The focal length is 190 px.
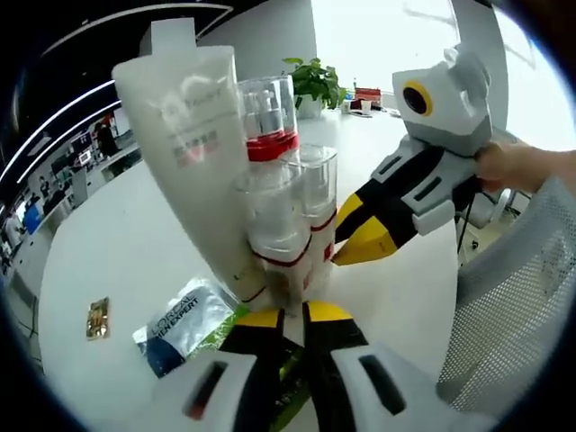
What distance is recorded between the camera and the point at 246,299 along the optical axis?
125mm

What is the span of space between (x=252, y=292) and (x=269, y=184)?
0.267 feet

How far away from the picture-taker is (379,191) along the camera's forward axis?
141 millimetres

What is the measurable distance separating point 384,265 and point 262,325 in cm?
14.6

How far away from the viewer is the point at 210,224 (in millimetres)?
83

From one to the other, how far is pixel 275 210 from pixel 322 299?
0.365 ft

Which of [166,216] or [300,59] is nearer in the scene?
[166,216]

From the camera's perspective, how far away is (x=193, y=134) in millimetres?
64

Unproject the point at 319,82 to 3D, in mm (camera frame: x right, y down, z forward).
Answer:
(125, -587, 683)

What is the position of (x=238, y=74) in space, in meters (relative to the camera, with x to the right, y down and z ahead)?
(-0.841, -2.216, 2.290)

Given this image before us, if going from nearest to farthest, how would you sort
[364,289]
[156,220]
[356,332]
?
1. [356,332]
2. [364,289]
3. [156,220]

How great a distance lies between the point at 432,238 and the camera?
18.9 centimetres

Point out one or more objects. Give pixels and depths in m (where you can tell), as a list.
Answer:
- potted plant [310, 82]: 0.686 m
- white table [109, 261]
- mesh chair [513, 307]

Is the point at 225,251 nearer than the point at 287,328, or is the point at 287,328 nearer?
the point at 225,251

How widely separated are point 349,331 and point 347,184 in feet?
0.880

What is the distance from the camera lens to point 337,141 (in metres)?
0.504

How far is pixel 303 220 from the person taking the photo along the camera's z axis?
96 millimetres

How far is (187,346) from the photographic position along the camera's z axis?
0.385 ft
